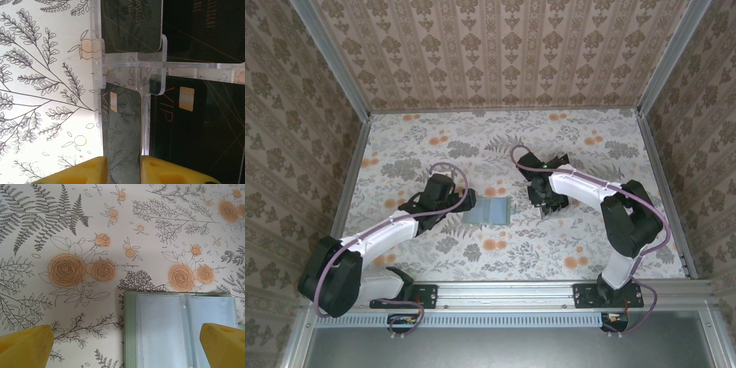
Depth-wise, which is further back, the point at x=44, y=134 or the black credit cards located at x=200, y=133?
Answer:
the point at x=44, y=134
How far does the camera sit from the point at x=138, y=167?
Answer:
about 8.5 centimetres
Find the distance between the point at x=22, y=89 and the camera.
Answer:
about 11.7 centimetres
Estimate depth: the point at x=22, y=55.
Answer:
about 11.3 centimetres
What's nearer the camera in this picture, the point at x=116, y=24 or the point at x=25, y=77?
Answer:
the point at x=116, y=24
